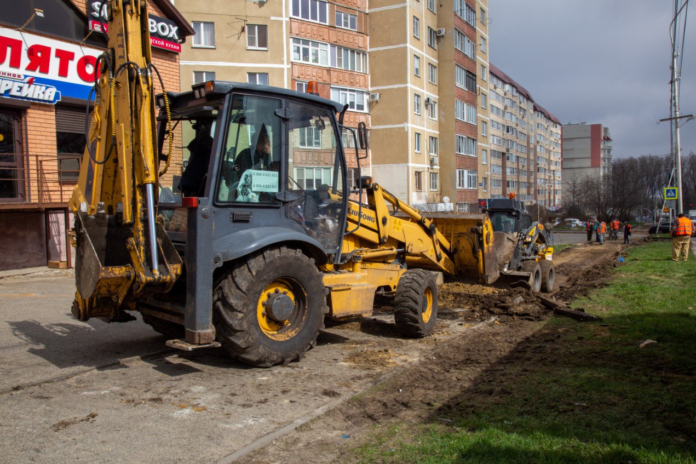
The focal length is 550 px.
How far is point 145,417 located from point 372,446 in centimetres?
193

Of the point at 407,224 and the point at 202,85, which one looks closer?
the point at 202,85

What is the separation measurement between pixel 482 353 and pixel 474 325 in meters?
1.71

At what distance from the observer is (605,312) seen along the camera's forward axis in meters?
9.63

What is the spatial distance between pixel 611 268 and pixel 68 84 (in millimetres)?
17085

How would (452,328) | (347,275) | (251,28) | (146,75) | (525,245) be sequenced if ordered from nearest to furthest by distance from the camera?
(146,75) < (347,275) < (452,328) < (525,245) < (251,28)

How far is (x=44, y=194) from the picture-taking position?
14.5 metres

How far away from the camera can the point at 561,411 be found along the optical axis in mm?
4827

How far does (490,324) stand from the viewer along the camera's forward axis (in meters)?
8.79

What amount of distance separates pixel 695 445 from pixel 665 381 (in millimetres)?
1595

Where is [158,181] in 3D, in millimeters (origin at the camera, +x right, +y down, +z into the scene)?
(-1927, -513, 5557)

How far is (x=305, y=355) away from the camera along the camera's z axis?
21.7 feet

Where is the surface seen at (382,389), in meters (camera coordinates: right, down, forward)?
(0.35, 1.59, 5.53)

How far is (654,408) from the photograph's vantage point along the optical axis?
4784 millimetres

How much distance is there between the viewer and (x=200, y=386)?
5415mm

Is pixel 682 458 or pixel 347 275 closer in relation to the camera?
pixel 682 458

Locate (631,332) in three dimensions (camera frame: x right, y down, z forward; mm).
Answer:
(4001, 1416, 7726)

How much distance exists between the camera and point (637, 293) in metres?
11.5

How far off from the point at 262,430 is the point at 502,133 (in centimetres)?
6974

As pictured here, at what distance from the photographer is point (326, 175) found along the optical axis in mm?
6874

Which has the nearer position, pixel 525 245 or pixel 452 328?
pixel 452 328

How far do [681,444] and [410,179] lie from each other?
36.7 m

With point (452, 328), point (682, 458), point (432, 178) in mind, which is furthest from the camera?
point (432, 178)
